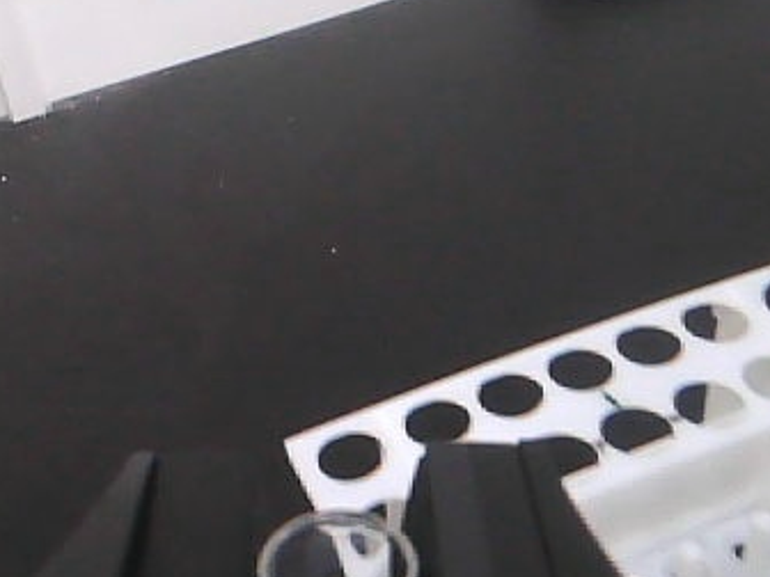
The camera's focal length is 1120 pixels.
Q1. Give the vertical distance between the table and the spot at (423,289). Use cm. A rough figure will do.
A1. 0cm.

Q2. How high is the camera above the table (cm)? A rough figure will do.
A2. 38cm.

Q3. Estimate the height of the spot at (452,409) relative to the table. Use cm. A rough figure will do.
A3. 9cm.

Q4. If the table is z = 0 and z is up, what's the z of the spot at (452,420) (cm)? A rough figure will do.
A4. 8cm.

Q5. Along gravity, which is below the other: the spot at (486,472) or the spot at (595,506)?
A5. The spot at (595,506).

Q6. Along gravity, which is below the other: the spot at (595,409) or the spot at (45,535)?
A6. The spot at (45,535).

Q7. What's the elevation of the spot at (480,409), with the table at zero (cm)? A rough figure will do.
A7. 10cm.

